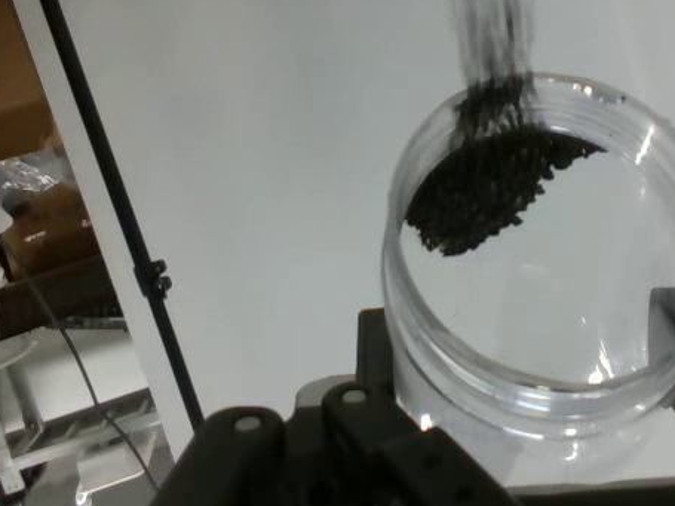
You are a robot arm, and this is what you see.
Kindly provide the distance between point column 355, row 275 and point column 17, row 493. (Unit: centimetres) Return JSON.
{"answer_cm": 309.0}
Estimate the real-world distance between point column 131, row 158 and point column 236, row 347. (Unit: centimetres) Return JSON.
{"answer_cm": 28.7}
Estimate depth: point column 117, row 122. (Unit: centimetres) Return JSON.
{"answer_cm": 117.9}
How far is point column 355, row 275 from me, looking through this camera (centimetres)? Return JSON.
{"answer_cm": 119.8}
